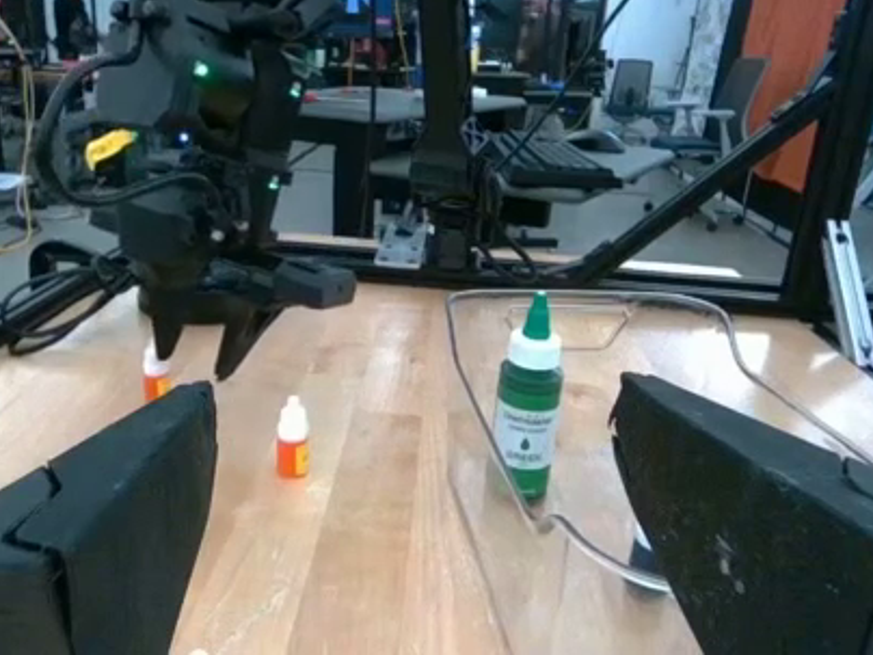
To move the tiny bottle at 292,426 to the centre of the picture, should it be slid right or left?
(A) left
(B) right

B

Poking the tiny bottle at 292,426 so it drifts toward the green-tipped bottle at 528,381: right or left side, as the camera sees it?
(A) left
(B) right

A

Should a hand pushing the green-tipped bottle at 528,381 toward the gripper rest on its left side, camera's view?
(A) yes
(B) no

B

